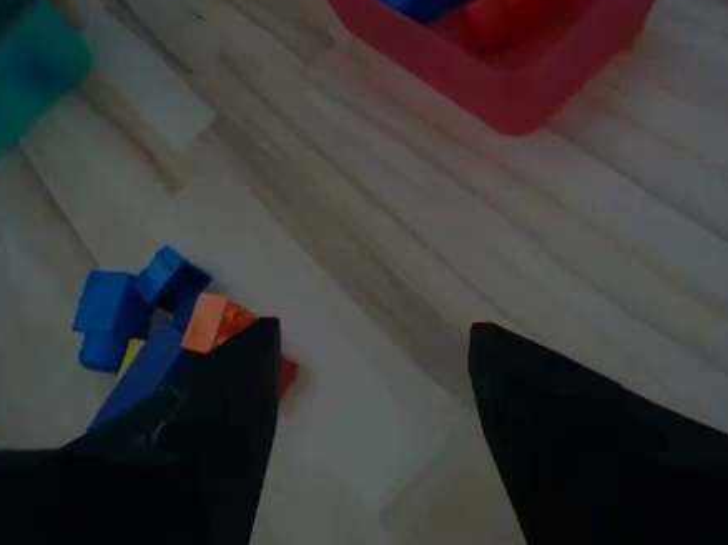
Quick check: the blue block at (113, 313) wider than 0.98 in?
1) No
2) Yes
2)
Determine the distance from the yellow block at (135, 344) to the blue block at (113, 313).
0.9 in.
